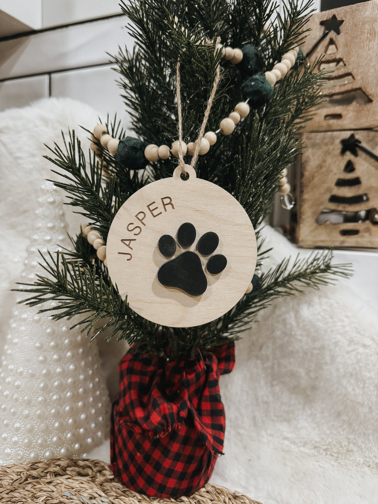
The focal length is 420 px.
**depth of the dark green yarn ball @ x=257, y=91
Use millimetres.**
It's about 257mm away.

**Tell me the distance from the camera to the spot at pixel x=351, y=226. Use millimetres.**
Approximately 377mm.

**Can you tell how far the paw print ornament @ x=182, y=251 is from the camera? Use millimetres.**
Around 253mm.

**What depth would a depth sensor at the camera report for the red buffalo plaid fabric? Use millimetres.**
The camera is 273mm from the red buffalo plaid fabric.

